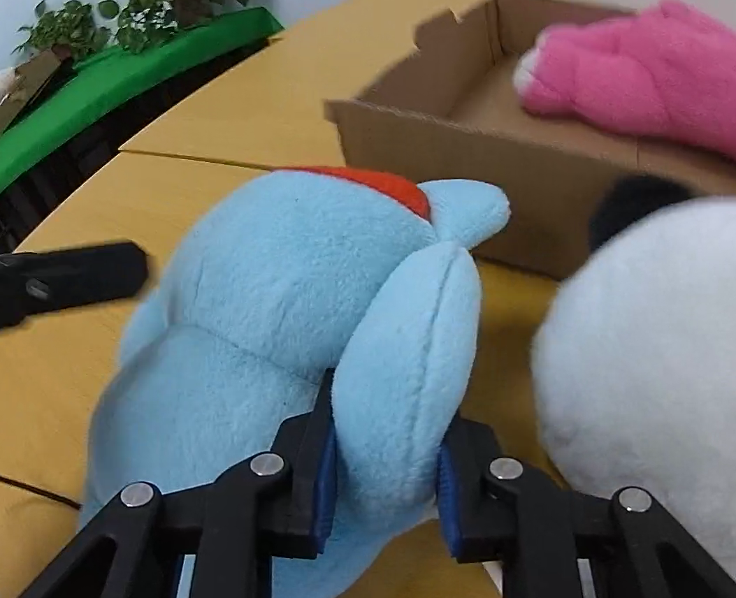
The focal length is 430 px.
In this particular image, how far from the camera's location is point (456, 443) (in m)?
0.089

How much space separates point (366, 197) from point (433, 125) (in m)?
0.075

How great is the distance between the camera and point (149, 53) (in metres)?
0.932

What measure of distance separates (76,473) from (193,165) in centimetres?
30.9

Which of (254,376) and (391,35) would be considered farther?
(391,35)

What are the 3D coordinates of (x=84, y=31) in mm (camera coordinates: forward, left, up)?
(1319, 1283, 1147)

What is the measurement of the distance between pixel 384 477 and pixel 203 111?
0.530 m

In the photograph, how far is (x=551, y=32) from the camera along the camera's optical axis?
1.117ft

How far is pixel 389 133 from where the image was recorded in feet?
0.682

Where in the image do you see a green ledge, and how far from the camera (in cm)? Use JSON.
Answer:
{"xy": [105, 94], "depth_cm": 75.6}

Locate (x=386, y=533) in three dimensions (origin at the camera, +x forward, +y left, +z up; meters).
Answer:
(0.102, -0.004, -0.063)

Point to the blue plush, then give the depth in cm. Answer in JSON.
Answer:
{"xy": [279, 339], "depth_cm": 12.0}

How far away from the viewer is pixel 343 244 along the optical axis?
0.423 ft

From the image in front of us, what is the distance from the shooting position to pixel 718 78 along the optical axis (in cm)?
21.0

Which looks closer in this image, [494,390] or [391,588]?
[391,588]

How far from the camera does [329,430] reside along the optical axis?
0.097 meters

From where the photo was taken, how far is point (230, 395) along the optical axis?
4.49 inches

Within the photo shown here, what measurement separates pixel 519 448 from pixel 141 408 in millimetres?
146

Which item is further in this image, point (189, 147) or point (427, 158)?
point (189, 147)
